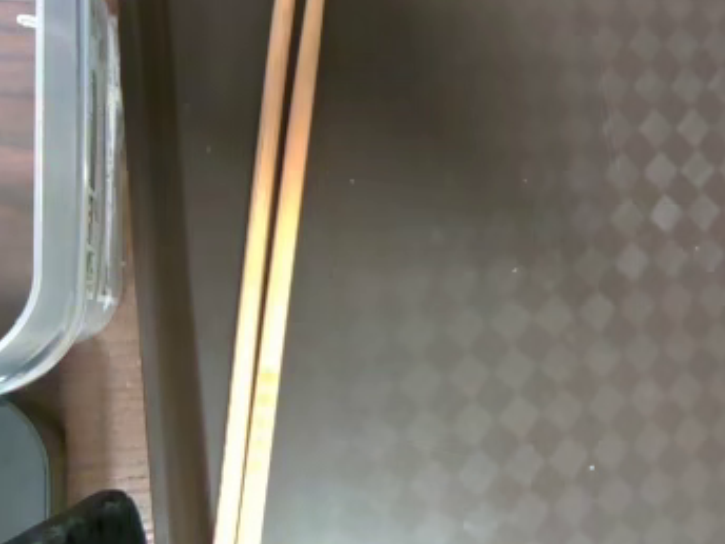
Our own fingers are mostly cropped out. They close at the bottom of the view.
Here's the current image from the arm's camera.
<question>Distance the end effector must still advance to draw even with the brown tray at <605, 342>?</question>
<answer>15.6 cm</answer>
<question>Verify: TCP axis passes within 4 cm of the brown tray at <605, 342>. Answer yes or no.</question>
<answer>No</answer>
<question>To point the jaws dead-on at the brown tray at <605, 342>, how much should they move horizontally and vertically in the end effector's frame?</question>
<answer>5.4 cm to the right / 6.5 cm down</answer>
